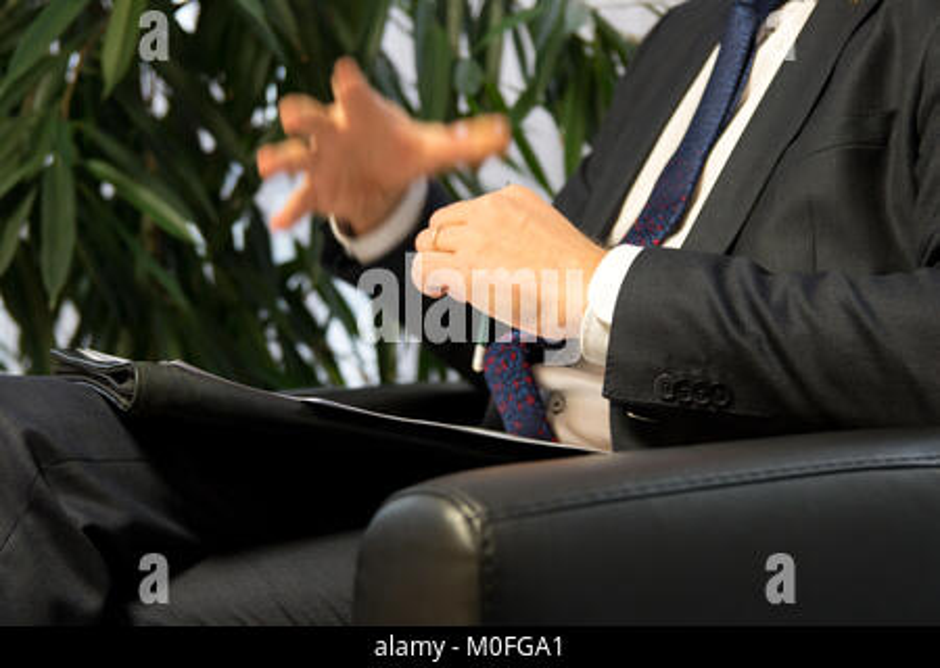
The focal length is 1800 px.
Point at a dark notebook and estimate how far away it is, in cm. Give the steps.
Location: (278, 410)
Edge pixels: (57, 372), (592, 451)
Apparent size = √((592 − 57)² + (451 − 372)²) = 541 px
Actual size ≈ 29.4 cm
Depth = focal length × actual size / apparent size = 1800 × 29.4 / 541 = 97.8 cm
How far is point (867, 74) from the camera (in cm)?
110.6
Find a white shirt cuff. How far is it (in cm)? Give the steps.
Location: (604, 301)
Edge pixels: (588, 360), (623, 245)
Apparent size = √((623 − 588)² + (360 − 245)²) = 120 px
Actual size ≈ 6.7 cm
Depth = focal length × actual size / apparent size = 1800 × 6.7 / 120 = 100.5 cm
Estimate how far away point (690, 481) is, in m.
0.829
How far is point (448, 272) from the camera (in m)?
1.049
